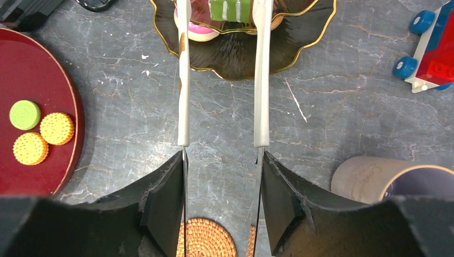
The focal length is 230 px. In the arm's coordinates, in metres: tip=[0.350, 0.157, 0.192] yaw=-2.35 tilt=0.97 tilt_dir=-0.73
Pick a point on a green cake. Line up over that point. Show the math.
Green cake: pixel (224, 13)
Spot straight below the gripper: (233, 151)
Offset right in the image ≈ -0.002 m
Offset up in the image ≈ 0.119 m
Image right, in the arm's axes = (cos(yaw), sin(yaw)) = (cos(-2.35), sin(-2.35)) = (-0.703, -0.711)
Image up, in the arm's axes = (-sin(yaw), cos(yaw)) = (0.711, -0.703)
Move = offset right × image right + offset up × image up = -0.002 × (-0.703, -0.711) + 0.119 × (0.711, -0.703) = (0.086, -0.082) m
New position = tip + move = (0.350, 0.157) + (0.086, -0.082) = (0.436, 0.075) m
Length of the move = √(0.086² + (-0.082)²) = 0.119 m
Lined up to begin with (within 0.02 m)? 0.119 ≥ 0.02, so no
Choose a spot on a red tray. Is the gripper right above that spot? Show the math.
Red tray: pixel (35, 80)
Spot straight below the gripper: (233, 151)
Offset right in the image ≈ -0.305 m
Offset up in the image ≈ 0.107 m
Image right, in the arm's axes = (cos(yaw), sin(yaw)) = (cos(-2.35), sin(-2.35)) = (-0.703, -0.711)
Image up, in the arm's axes = (-sin(yaw), cos(yaw)) = (0.711, -0.703)
Move = offset right × image right + offset up × image up = -0.305 × (-0.703, -0.711) + 0.107 × (0.711, -0.703) = (0.290, 0.142) m
New position = tip + move = (0.350, 0.157) + (0.290, 0.142) = (0.640, 0.299) m
Length of the move = √(0.290² + 0.142²) = 0.323 m
Lined up (within 0.02 m)? 0.323 ≥ 0.02, so no
